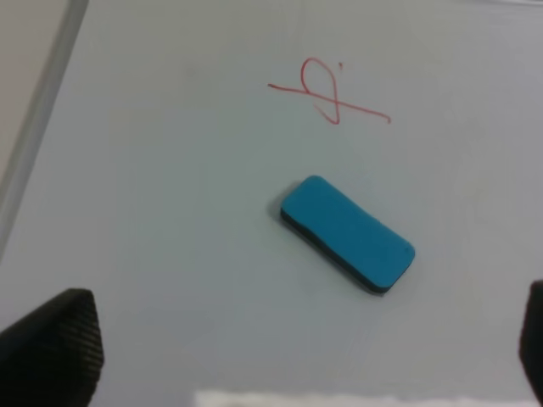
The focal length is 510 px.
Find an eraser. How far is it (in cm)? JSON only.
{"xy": [348, 235], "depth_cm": 40.6}
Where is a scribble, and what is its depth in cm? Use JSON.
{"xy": [327, 92], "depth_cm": 48.3}
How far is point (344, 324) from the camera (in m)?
0.40
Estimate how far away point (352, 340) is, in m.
0.39
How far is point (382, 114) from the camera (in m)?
0.48
